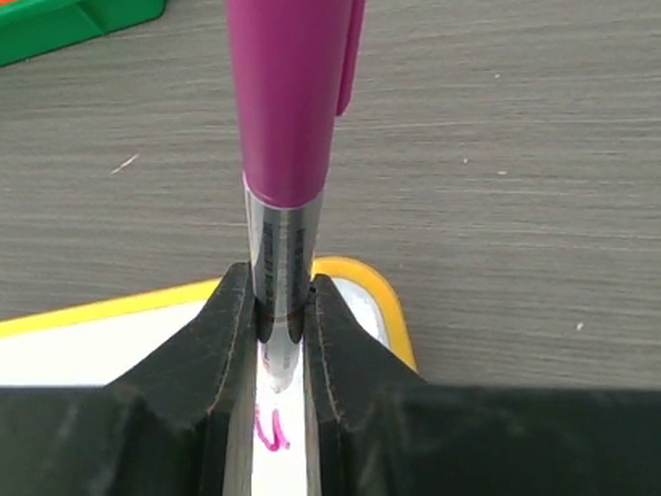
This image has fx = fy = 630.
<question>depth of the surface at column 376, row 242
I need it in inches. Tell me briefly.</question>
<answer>Estimated at 14.1 in.</answer>
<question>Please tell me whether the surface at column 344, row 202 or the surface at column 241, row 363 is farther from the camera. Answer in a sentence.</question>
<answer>The surface at column 344, row 202 is further.</answer>
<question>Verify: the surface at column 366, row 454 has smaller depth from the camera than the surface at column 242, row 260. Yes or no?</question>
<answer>Yes.</answer>
